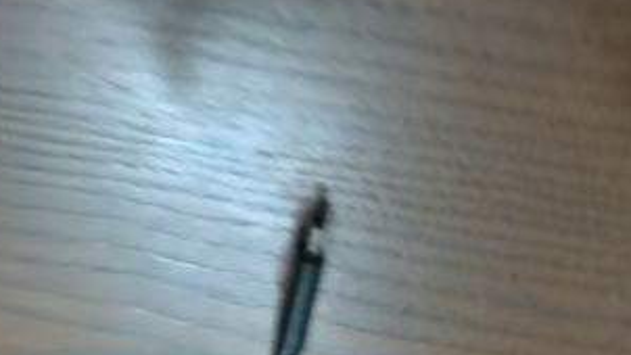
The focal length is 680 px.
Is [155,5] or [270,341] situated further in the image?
[270,341]

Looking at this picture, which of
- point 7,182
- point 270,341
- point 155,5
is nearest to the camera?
point 155,5

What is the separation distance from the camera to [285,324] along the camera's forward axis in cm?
16.5

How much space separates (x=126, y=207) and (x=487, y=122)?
76 mm

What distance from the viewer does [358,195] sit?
14.2cm

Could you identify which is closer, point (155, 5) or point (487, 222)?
point (155, 5)

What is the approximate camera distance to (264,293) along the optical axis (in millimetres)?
159

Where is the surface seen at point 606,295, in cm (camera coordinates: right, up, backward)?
(6.6, -2.7, -15.7)

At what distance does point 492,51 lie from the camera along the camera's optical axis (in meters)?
0.12

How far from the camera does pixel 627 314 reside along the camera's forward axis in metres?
0.16

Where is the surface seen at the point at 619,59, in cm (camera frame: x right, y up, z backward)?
(5.3, 2.0, -12.4)

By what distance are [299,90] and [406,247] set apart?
0.146ft

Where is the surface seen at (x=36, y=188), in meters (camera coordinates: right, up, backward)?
(-0.060, -0.002, -0.141)

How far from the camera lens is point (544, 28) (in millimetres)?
121

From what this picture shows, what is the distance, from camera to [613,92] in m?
0.13

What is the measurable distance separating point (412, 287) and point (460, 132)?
4.2cm

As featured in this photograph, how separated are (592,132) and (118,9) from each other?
9.0 cm

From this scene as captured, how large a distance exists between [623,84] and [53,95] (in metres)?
0.10

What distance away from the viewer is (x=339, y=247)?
15.0 centimetres

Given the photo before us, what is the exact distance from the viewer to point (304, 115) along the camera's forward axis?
13.1cm

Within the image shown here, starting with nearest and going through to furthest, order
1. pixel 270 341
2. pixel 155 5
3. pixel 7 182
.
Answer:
1. pixel 155 5
2. pixel 7 182
3. pixel 270 341

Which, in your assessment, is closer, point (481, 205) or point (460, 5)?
point (460, 5)

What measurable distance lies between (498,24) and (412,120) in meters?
0.02
